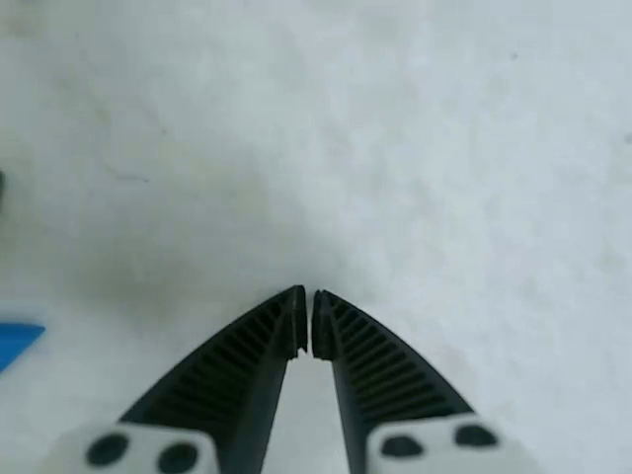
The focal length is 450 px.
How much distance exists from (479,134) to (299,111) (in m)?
0.04

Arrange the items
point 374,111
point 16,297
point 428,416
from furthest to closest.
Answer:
1. point 16,297
2. point 374,111
3. point 428,416

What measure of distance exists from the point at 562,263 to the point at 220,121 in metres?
0.09

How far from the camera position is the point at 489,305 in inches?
4.81

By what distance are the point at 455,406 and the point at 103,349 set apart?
101 millimetres

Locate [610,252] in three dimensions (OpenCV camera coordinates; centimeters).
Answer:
(7.7, 0.5, 11.5)

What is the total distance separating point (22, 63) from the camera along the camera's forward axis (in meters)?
0.10

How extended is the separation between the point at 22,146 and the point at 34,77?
1.8 centimetres

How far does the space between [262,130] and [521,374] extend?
3.95 inches

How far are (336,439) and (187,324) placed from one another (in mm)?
60

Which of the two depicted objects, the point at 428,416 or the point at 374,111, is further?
the point at 374,111

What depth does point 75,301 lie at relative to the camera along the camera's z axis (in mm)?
127

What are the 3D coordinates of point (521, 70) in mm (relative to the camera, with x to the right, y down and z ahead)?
(47, -35, 100)

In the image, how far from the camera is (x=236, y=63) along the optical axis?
0.10 metres

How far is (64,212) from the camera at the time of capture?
0.12 metres

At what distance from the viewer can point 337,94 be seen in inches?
4.05

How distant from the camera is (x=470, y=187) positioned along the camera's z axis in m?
0.11

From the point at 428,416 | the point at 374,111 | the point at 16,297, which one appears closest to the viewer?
the point at 428,416

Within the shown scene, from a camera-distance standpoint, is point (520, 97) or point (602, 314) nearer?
point (520, 97)

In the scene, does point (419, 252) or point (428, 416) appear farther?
point (419, 252)

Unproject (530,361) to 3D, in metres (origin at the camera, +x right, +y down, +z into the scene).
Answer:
(0.063, 0.037, 0.128)

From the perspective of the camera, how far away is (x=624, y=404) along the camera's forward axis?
133 mm

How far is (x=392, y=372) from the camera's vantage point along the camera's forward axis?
0.306ft
